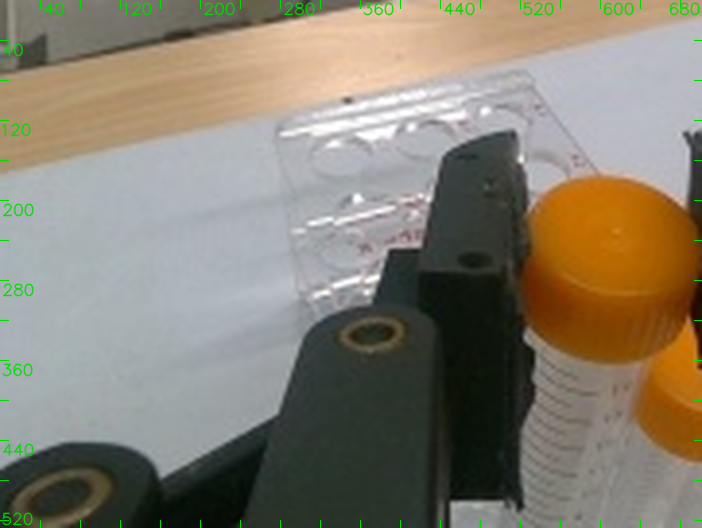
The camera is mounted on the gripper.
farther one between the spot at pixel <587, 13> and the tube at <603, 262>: the spot at pixel <587, 13>
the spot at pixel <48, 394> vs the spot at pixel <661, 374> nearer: the spot at pixel <661, 374>
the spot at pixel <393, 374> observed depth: 7 centimeters
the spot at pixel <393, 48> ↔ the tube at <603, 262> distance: 35 centimeters
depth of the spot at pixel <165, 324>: 29 centimeters
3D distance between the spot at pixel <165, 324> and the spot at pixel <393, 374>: 23 centimeters
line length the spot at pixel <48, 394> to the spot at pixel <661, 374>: 22 centimeters
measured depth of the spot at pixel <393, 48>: 43 centimeters
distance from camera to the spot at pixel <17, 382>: 28 centimeters
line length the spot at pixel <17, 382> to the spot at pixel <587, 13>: 33 centimeters
